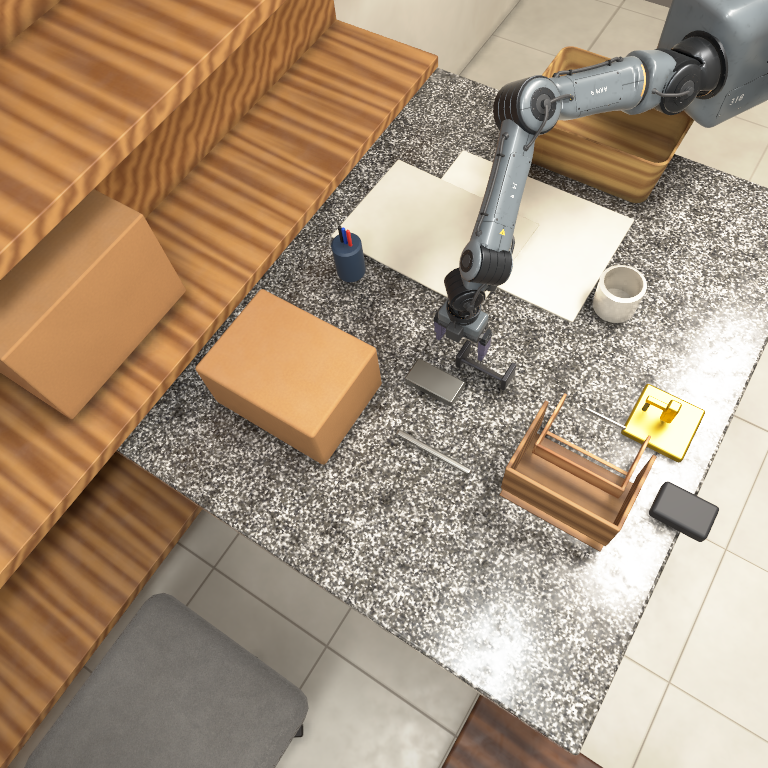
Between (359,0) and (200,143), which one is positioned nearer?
(200,143)

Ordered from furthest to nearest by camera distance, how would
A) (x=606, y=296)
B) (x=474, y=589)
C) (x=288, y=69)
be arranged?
(x=288, y=69) > (x=606, y=296) > (x=474, y=589)

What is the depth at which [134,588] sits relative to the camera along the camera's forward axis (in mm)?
1717

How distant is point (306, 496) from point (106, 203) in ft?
2.26

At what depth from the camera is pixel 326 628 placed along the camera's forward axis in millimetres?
2104

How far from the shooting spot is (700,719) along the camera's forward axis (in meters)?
1.92

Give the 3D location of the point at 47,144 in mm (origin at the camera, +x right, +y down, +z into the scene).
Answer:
(-507, -361, 1027)

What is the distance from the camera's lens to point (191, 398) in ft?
5.04

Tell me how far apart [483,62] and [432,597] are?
2.72 metres

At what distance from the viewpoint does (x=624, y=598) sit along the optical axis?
1.28m

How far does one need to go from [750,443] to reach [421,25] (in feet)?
6.45

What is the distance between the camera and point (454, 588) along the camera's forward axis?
4.288 feet

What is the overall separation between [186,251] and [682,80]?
3.555ft

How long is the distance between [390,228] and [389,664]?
4.187ft

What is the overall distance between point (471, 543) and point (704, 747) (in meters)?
1.14

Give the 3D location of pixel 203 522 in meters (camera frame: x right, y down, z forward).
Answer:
(-0.605, 0.464, 2.286)

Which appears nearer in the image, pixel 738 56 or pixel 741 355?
pixel 738 56

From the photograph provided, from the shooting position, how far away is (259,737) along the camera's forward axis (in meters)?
1.48

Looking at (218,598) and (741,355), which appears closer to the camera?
(741,355)

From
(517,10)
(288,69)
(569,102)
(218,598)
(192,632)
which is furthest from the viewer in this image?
(517,10)

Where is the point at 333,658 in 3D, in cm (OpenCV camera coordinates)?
(-15.3, 83.1, 206.4)

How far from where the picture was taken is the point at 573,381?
1486 millimetres

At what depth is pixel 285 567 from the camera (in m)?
2.20
